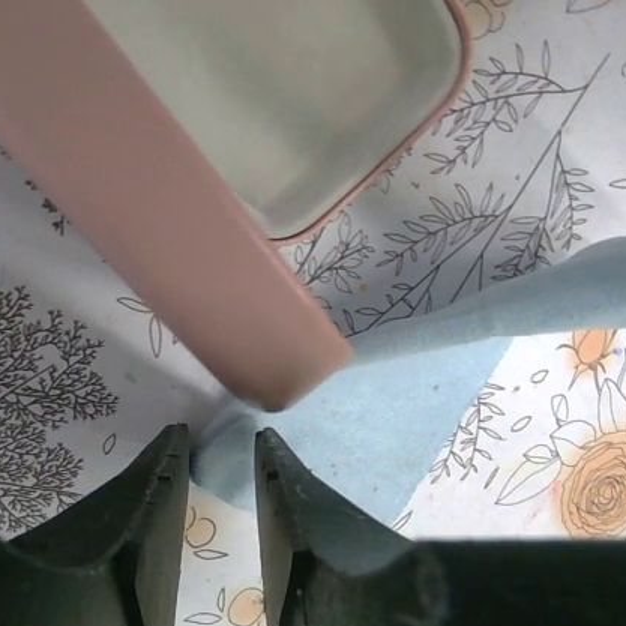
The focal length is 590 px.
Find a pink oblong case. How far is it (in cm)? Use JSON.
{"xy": [36, 66], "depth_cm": 5.2}
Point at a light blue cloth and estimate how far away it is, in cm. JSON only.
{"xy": [370, 431], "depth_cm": 16.3}
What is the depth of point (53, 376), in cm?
14.1
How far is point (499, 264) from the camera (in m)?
0.17
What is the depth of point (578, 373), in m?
0.18
